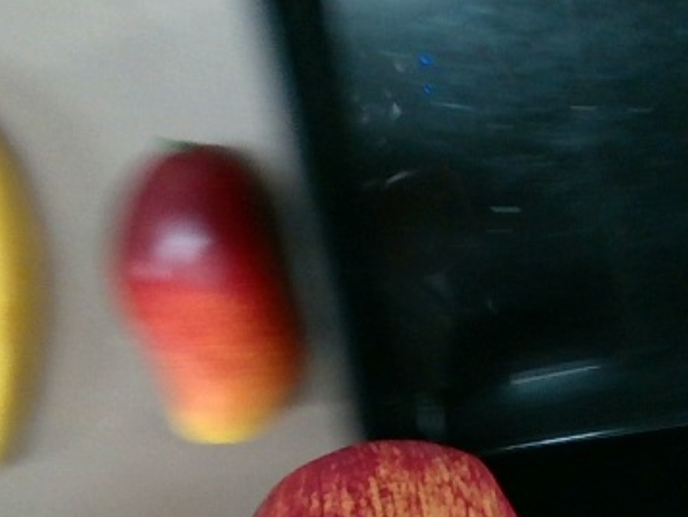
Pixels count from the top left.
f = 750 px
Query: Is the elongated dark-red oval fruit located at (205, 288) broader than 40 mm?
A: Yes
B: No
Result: A
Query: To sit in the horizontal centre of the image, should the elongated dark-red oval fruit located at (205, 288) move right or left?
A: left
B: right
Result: B
